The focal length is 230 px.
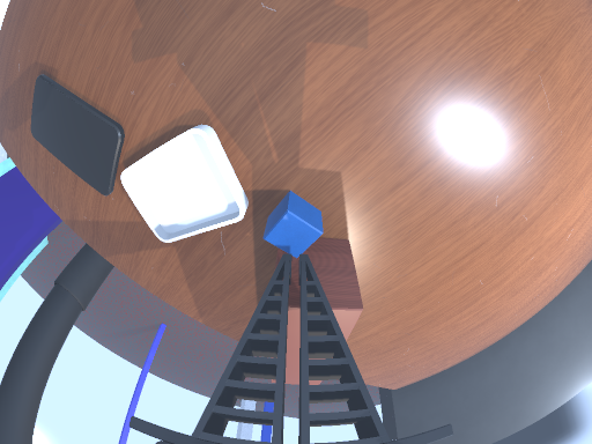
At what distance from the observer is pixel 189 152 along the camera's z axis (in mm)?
152

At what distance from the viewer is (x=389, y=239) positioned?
0.194m

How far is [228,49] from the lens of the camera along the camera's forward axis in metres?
0.114

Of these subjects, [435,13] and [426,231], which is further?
[426,231]

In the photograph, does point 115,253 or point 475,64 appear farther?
point 115,253

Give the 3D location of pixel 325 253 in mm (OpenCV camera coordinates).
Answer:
(23, 25, 177)

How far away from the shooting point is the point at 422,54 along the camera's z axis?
0.108 meters

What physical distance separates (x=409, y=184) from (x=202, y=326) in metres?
1.815

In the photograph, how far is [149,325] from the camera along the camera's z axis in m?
1.687

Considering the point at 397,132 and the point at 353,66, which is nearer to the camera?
the point at 353,66

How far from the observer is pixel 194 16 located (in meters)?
0.099

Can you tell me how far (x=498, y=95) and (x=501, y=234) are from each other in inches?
5.95

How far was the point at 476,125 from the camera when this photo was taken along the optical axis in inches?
5.11

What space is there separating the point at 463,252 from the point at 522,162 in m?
0.114

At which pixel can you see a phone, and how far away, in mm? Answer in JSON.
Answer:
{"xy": [76, 134], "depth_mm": 132}

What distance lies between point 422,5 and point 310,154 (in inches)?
5.43

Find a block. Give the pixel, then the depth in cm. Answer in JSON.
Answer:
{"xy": [294, 224], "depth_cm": 15.2}

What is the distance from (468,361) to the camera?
0.397 metres

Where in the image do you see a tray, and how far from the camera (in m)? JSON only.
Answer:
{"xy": [186, 186], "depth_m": 0.168}

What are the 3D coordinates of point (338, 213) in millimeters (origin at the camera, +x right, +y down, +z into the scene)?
(33, -7, 181)
